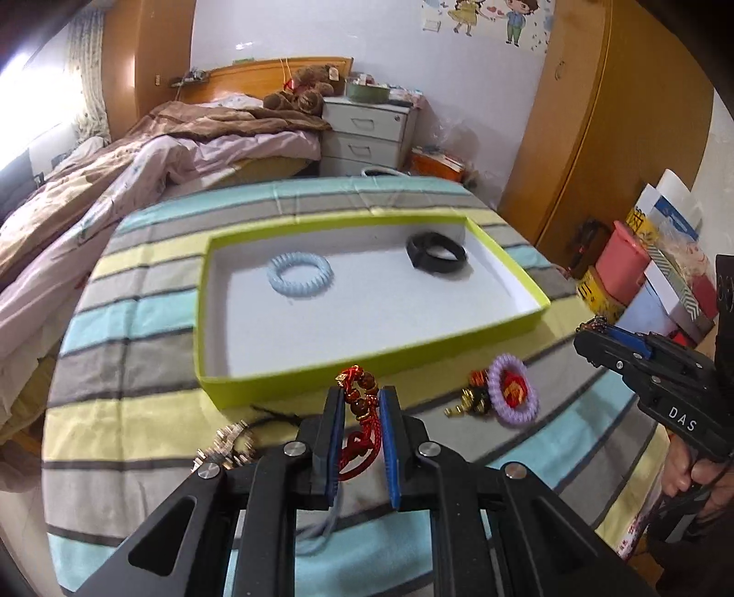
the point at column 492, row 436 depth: 166 mm.
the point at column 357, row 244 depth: 279 mm.
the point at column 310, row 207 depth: 331 mm.
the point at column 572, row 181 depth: 656 mm.
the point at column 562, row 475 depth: 143 mm.
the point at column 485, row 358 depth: 209 mm.
